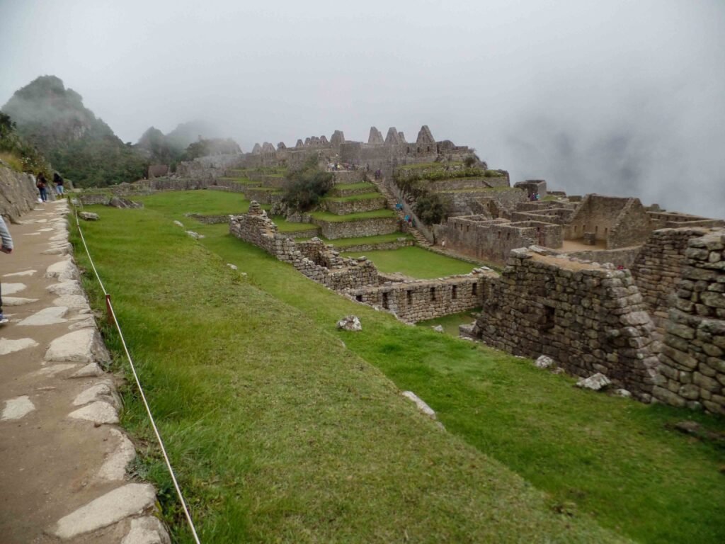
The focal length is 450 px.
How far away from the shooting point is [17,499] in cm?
236

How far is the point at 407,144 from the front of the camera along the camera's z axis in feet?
153

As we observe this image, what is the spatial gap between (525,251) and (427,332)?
235 cm

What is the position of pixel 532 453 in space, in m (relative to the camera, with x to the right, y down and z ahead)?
(1.81, 1.93, 4.80)

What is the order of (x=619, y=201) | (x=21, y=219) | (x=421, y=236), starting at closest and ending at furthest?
(x=21, y=219)
(x=619, y=201)
(x=421, y=236)

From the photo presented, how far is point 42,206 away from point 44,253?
12582 millimetres

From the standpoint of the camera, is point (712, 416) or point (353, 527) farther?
point (712, 416)

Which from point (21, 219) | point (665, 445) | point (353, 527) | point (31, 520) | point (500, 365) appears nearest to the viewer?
point (31, 520)

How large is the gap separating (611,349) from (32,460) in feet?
22.6

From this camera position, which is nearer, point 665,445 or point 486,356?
point 665,445

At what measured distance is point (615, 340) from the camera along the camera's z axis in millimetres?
6578

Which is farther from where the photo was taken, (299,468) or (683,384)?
(683,384)

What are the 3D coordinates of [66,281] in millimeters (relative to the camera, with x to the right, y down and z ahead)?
(-4031, 130, 6145)

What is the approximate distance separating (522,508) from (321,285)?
9.30 m

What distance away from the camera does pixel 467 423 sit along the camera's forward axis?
5344 millimetres

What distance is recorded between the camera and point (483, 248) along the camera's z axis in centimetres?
2533

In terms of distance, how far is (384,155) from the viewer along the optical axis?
47.8m

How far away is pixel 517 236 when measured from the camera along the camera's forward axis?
75.7 feet

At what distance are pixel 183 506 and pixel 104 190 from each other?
150 ft

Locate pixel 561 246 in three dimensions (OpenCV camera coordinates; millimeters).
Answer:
(10844, -1367, 24516)

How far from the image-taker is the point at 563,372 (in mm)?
6824

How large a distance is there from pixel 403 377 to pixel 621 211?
2262 centimetres

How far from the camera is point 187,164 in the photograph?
248 feet
